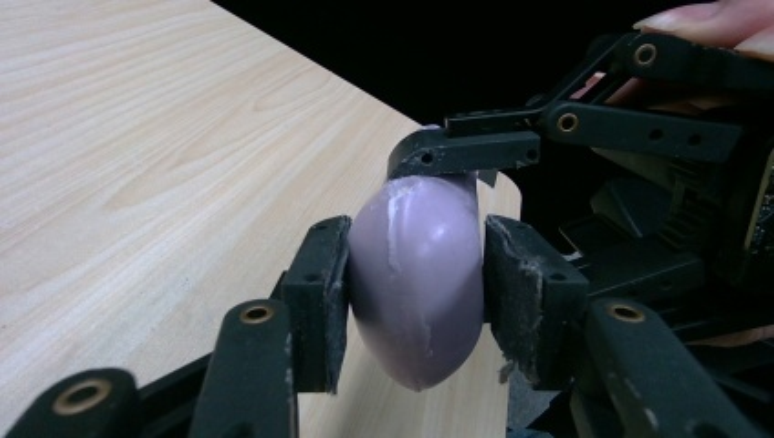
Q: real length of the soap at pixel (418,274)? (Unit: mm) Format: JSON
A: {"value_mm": 47}
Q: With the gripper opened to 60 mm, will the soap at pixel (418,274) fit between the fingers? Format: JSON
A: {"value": true}
